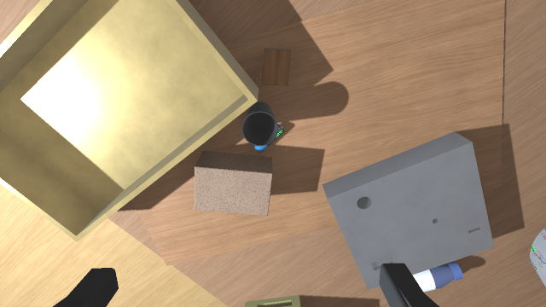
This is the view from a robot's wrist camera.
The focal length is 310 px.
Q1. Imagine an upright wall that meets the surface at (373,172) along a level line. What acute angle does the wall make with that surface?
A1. 0 deg

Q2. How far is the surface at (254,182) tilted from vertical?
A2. 90 deg

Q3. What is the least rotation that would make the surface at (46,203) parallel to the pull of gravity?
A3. 0 deg

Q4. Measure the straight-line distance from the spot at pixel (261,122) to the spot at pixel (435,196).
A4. 0.283 m

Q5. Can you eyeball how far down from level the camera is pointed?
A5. 67 deg

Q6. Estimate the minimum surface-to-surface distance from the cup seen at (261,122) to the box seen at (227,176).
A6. 0.045 m

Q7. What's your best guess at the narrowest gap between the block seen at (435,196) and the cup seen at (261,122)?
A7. 0.133 m

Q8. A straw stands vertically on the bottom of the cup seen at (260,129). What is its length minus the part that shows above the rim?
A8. 0.065 m

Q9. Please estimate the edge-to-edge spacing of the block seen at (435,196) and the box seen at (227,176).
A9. 0.086 m

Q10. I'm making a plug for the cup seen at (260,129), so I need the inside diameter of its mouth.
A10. 0.043 m

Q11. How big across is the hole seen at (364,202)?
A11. 0.022 m

